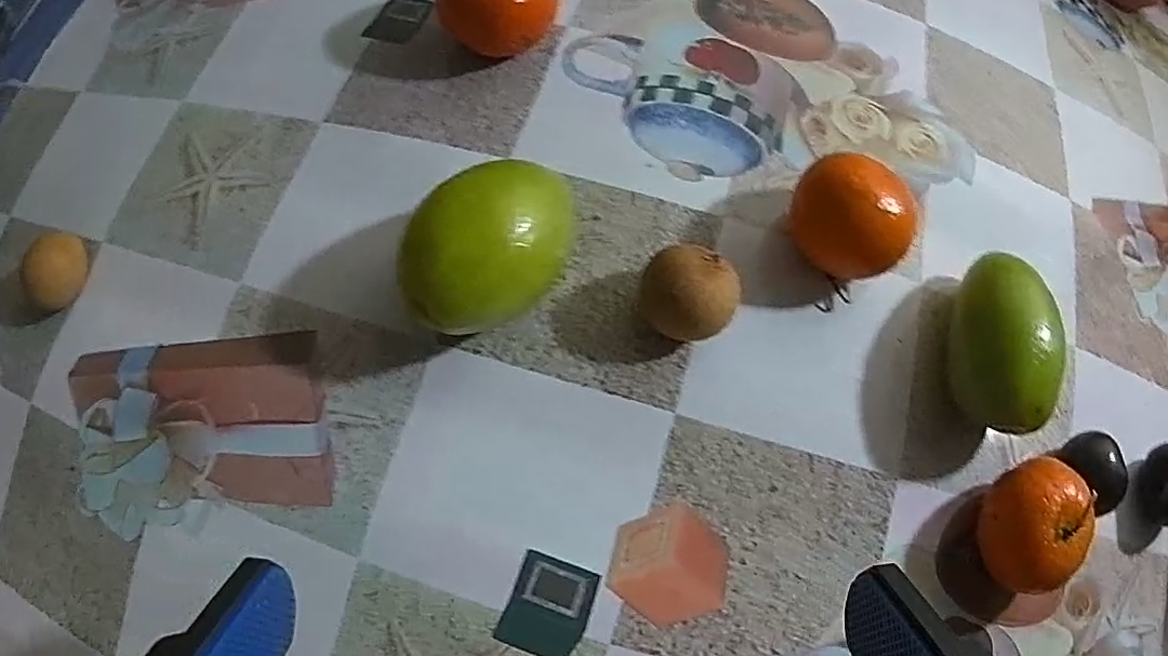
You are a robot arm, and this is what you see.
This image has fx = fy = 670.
So between the small brown fruit at pixel 688,294 and the large green fruit at pixel 483,250, which one is the smaller item in reality?
Answer: the small brown fruit
If the robot picked up the large green fruit at pixel 483,250, would it need to carry it left or right to reach the small brown fruit at pixel 688,294?
Answer: right
